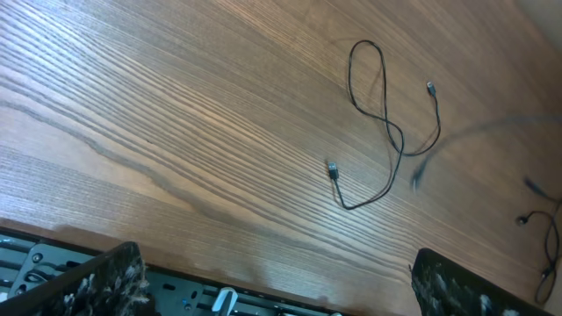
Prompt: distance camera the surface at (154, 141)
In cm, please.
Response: About 36.4 cm.

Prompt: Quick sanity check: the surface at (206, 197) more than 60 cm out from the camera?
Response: No.

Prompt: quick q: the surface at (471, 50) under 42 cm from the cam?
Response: No.

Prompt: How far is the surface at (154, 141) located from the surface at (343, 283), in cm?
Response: About 39.0 cm.

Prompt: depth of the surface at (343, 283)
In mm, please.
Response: About 502 mm.

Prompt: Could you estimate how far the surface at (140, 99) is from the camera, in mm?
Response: About 353 mm.

